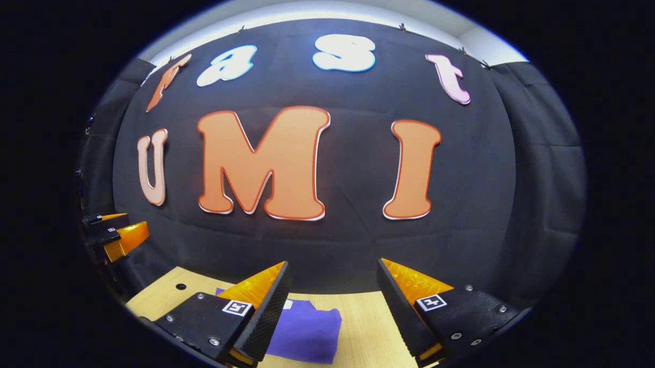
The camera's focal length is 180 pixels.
Question: Where along the depth axis is pixel (228,236), counting from the camera? (Unit: cm) Write numbers in words.
Answer: Forty-four centimetres.

Question: I want the one farther from the camera, pixel (239,126) or pixel (466,231).
Answer: Pixel (466,231).

Question: Could you estimate how far pixel (375,160) is from the camera? (Unit: cm) Write numbers in words.
Answer: Forty-one centimetres.

Question: What's the 3D distance pixel (375,160) to pixel (239,126)? (Unit: cm) Write numbers in words.
Answer: Thirty-five centimetres.

Question: distance camera pixel (427,154)
(Unit: cm) Write numbers in words.
Answer: Forty-two centimetres.

Question: Along the optical axis, what's the offset from pixel (350,69) to pixel (336,266)? (Unit: cm) Write numbers in words.
Answer: Eleven centimetres.

Question: How far from pixel (466,231) is pixel (350,69)? (Unit: cm) Write numbers in words.
Answer: Seventy-four centimetres.

